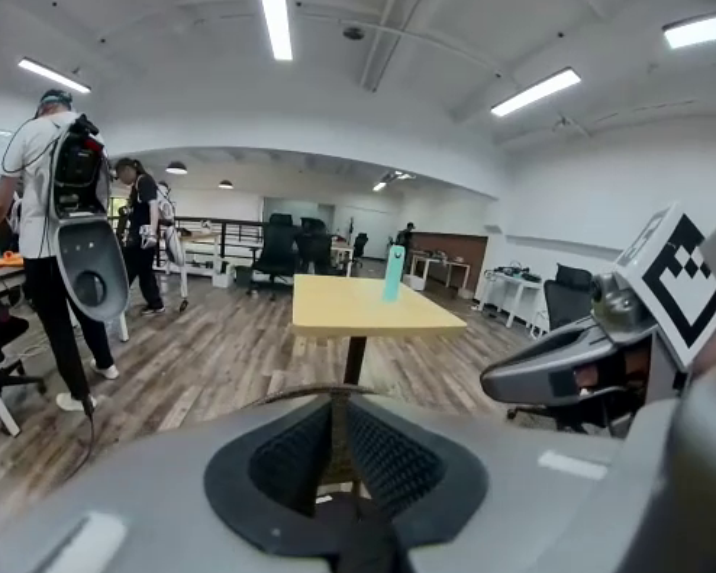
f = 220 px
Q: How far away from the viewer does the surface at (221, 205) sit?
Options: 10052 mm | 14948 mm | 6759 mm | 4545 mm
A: 4545 mm
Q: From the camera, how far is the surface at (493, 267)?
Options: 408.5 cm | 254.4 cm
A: 408.5 cm
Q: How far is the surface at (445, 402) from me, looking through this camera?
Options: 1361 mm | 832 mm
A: 1361 mm
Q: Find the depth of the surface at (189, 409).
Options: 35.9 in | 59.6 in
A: 35.9 in
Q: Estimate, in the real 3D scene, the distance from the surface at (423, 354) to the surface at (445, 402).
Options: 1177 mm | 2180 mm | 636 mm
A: 636 mm
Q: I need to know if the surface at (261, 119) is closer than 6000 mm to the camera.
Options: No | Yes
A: Yes
